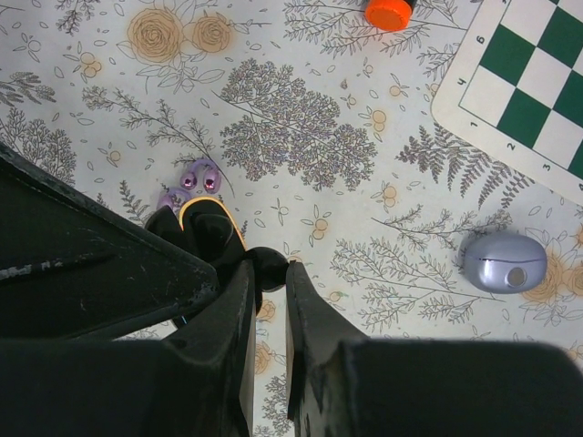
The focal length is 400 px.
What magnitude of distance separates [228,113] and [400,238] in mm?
167

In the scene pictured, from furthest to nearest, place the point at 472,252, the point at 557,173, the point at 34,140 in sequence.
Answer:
the point at 557,173
the point at 472,252
the point at 34,140

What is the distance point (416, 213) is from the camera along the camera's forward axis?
1.059 feet

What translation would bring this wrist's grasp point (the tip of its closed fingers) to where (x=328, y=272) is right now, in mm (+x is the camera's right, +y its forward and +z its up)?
(37, 165, -23)

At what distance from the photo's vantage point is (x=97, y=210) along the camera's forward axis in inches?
4.37

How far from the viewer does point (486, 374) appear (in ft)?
0.106

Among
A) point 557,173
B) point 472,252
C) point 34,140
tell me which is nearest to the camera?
point 34,140

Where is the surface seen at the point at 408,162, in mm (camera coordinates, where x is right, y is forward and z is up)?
(93, 319, 45)

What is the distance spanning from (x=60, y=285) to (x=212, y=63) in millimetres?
231

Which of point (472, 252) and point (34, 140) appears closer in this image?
point (34, 140)

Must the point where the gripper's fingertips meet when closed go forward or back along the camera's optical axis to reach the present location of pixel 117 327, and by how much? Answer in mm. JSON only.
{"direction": "back", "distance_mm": 41}

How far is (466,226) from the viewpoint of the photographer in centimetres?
33.0

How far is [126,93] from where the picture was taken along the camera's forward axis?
28.3 centimetres

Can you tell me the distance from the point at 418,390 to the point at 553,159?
376 mm

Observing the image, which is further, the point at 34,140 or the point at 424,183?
the point at 424,183

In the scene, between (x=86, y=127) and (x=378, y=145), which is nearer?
(x=86, y=127)

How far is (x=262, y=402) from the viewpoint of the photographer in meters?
0.311

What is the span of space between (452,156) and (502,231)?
7.8 centimetres

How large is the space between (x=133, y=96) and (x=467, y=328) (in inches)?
12.80

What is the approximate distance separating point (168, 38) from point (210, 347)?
275mm

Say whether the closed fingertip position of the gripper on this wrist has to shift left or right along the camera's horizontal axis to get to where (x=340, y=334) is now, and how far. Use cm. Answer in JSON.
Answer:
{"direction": "right", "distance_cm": 1.8}

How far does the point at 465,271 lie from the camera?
0.329 m

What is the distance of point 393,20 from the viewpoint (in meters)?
0.290

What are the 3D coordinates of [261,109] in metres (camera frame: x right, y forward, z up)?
(-0.023, 0.299, 0.082)

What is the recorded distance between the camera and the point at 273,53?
298mm

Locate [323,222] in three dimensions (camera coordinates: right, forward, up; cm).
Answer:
(2.5, 31.1, -0.3)

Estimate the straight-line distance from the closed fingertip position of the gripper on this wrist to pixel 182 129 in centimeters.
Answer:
18.1
